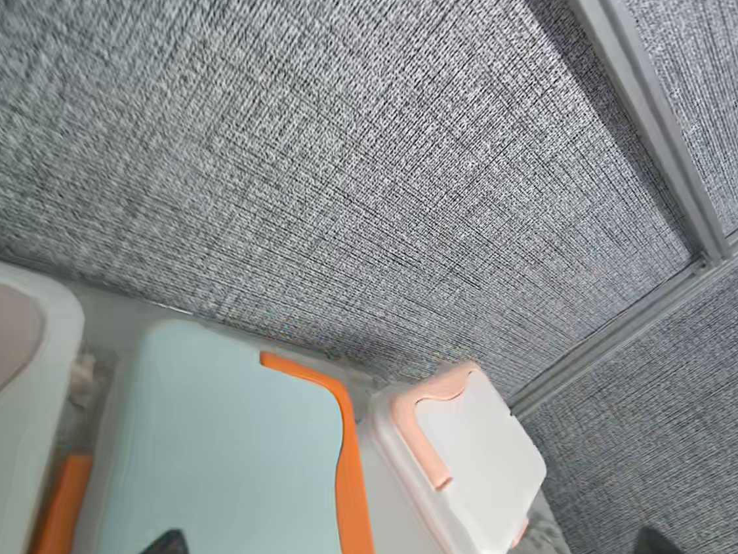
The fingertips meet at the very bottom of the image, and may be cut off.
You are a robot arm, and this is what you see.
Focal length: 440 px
* **range to the lid from gripper tips (mm):** 300
